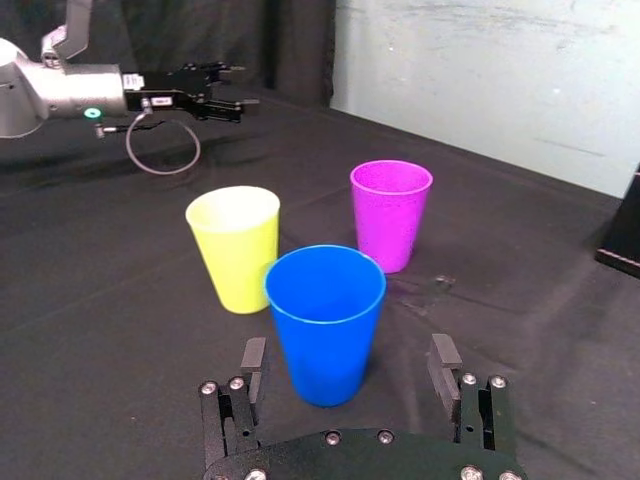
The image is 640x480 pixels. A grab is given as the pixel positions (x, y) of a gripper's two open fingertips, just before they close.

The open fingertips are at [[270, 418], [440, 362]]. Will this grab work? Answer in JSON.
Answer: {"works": false, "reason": "slips"}

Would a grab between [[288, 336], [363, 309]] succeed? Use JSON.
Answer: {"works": false, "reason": "too_narrow"}

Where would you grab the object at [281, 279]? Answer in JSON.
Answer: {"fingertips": [[249, 320], [401, 318]]}

